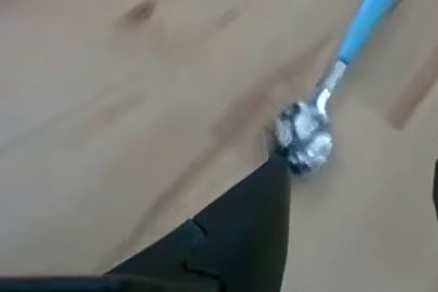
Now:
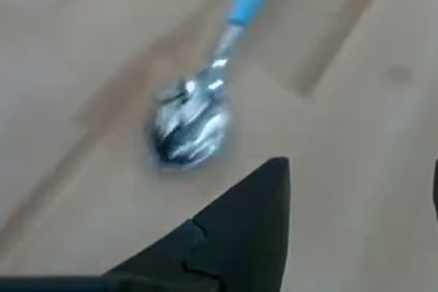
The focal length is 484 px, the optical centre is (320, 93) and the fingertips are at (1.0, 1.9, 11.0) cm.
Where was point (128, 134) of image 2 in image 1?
[249, 147]
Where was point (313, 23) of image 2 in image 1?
[408, 65]
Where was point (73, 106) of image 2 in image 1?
[207, 120]
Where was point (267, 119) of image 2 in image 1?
[365, 146]
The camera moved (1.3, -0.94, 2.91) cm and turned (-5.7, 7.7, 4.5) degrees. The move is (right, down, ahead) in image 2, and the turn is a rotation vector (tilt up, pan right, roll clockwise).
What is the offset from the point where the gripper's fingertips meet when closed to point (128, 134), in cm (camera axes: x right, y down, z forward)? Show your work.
In image 1: (249, 147)
Lens distortion: small
With the camera's turn undone = (249, 147) rotated by (5.7, -7.7, -4.5) degrees = (184, 108)
Shift in x = 184 - 128 = 56 px
Pixels from centre = 184 - 320 = -136 px
Depth = (focal length * move right - pixels from centre * move ahead) / shift = (484 * 1.3 - (-136) * 2.91) / 56 = (629.2 - (-395.76)) / 56 = 1024.96 / 56 = 18.3 cm
Right of the camera = (x - centre x) * depth / focal length = (128 - 320) * 18.3 / 484 = -7.3 cm
Down from the camera = (y - centre y) * depth / focal length = (134 - 93) * 18.3 / 484 = 1.6 cm
From the fingertips = (right, down, depth) - fingertips = (-7.3, 1.6, 18.3) - (1.0, 1.9, 11.0) = (-8.3, -0.3, 7.3) cm
Between the fingers? no
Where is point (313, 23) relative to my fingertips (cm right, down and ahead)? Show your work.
In image 1: (408, 65)
Lens distortion: small
With the camera's turn undone = (408, 65) rotated by (5.7, -7.7, -4.5) degrees = (338, 13)
Shift in x = 338 - 313 = 25 px
Pixels from centre = 338 - 320 = 18 px
Depth = (focal length * move right - pixels from centre * move ahead) / shift = (484 * 1.3 - 18 * 2.91) / 25 = (629.2 - 52.38) / 25 = 576.82 / 25 = 23.1 cm
Right of the camera = (x - centre x) * depth / focal length = (313 - 320) * 23.1 / 484 = -0.3 cm
Down from the camera = (y - centre y) * depth / focal length = (23 - 93) * 23.1 / 484 = -3.3 cm
From the fingertips = (right, down, depth) - fingertips = (-0.3, -3.3, 23.1) - (1.0, 1.9, 11.0) = (-1.3, -5.2, 12.1) cm
Between the fingers? no
